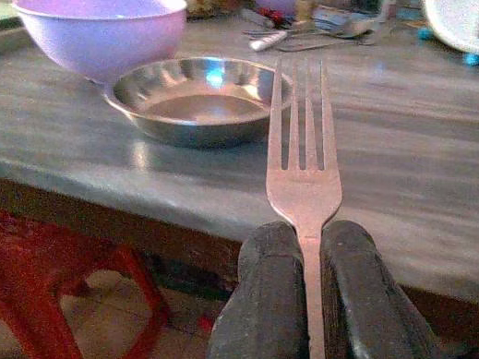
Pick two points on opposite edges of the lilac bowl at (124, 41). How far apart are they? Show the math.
Physical size ≈ 12.2 cm
Edge pixels: (34, 41), (179, 41)
Size in pixels = 179 − 34 = 145 px
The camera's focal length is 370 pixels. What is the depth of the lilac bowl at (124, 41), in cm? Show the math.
Depth = focal length × physical size ÷ size in pixels = 370 × 12.2 ÷ 145 = 31.1 cm
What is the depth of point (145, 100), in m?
0.311
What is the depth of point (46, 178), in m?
0.247
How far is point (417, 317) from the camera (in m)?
0.065
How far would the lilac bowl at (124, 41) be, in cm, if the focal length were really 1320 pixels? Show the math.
Depth = focal length × physical size ÷ size in pixels = 1320 × 12.2 ÷ 145 = 111.1 cm
